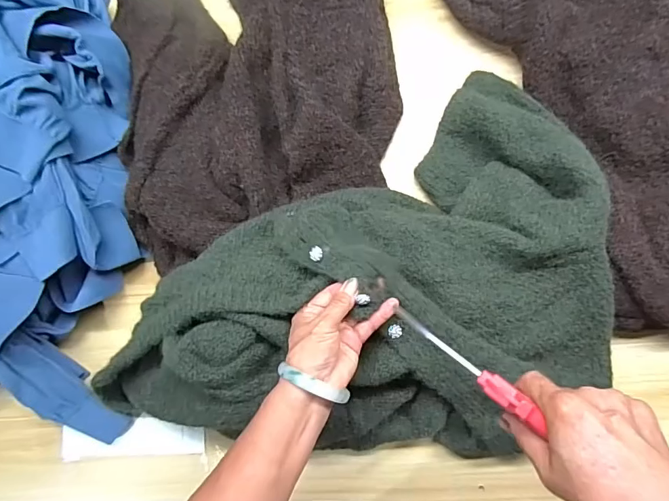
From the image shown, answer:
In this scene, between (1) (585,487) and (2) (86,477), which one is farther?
(2) (86,477)

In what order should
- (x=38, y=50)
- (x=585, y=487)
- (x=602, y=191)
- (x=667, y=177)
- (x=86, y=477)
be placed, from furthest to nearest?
(x=86, y=477) → (x=38, y=50) → (x=667, y=177) → (x=602, y=191) → (x=585, y=487)

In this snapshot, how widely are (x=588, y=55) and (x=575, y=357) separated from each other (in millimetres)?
343

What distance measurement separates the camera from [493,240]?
0.441m

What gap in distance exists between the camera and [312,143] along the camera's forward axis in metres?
0.492

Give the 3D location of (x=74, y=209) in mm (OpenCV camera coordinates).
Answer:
(-297, -47, 504)

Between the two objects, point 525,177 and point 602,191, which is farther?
point 525,177

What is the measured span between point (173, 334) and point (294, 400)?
176 millimetres

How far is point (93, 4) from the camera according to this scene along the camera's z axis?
59.1cm

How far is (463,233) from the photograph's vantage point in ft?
1.491

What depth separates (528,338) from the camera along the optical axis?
0.453 m

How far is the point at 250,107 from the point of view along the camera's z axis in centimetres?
49.9

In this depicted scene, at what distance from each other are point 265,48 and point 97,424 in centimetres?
50.7

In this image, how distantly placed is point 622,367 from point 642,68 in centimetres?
35.0

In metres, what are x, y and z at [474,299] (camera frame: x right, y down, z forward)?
(0.147, 0.052, 0.443)

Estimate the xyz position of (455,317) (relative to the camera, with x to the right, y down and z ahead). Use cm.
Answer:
(12.8, 7.1, 44.7)

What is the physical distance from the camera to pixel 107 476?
67.6 cm

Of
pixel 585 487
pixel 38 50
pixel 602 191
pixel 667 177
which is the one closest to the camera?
pixel 585 487

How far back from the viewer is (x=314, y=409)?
383 millimetres

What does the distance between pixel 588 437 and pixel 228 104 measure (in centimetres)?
46.9

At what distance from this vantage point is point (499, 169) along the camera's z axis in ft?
1.591

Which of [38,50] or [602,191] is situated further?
[38,50]

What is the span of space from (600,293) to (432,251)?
18.4 cm
